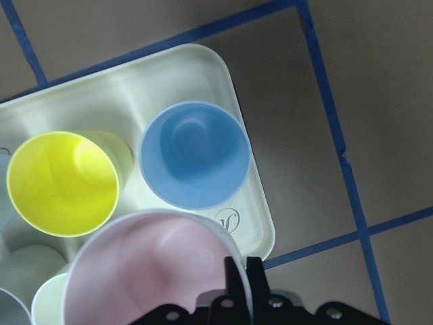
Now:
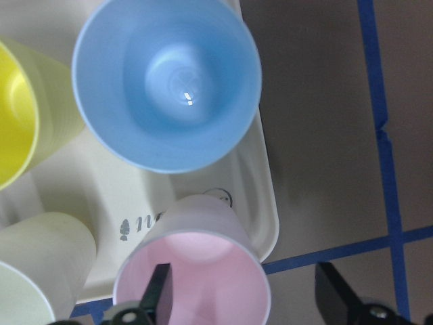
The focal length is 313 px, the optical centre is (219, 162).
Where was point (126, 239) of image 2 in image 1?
hidden
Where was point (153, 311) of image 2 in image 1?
on the gripper
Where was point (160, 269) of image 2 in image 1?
on the gripper
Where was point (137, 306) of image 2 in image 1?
on the gripper
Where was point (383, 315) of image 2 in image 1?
on the gripper
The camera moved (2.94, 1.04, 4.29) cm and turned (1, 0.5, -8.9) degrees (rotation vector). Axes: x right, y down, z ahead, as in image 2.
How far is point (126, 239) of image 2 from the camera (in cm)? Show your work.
Match in image 1: hidden, so can't triangulate
Depth by eye ≈ 25.5 cm
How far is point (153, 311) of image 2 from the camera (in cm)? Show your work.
Match in image 1: it moves with the camera, so can't triangulate
Depth by eye ≈ 11.3 cm
